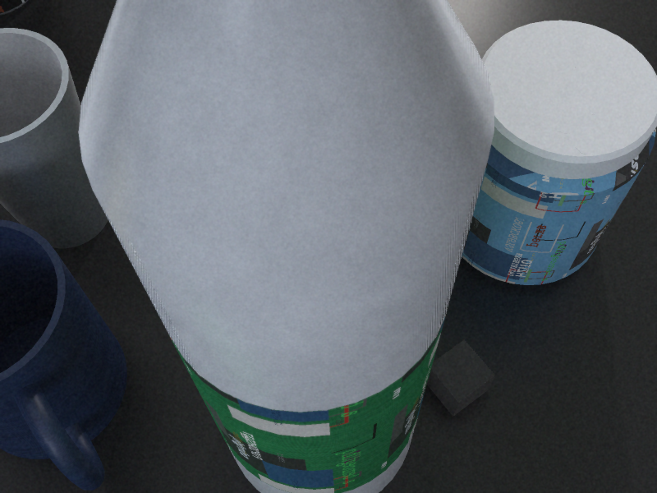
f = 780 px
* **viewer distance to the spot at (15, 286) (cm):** 36.0
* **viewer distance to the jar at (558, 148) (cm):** 30.6
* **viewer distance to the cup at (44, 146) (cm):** 33.6
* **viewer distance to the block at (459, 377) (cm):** 35.4
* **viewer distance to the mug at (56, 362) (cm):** 30.1
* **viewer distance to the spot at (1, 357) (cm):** 38.3
